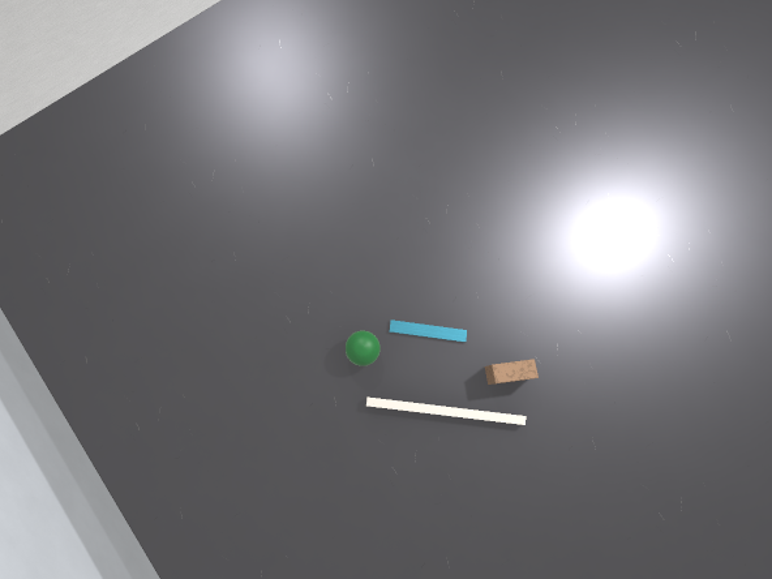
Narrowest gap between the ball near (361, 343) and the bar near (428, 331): 0.023 m
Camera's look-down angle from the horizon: 78°
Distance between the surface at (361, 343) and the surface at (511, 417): 0.202 m
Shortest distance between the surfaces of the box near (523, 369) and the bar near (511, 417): 0.032 m
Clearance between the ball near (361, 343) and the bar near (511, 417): 0.037 m
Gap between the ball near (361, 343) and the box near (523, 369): 0.132 m
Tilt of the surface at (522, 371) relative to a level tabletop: 0°
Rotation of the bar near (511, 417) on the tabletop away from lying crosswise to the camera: 6°
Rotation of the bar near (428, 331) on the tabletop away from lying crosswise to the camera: 7°
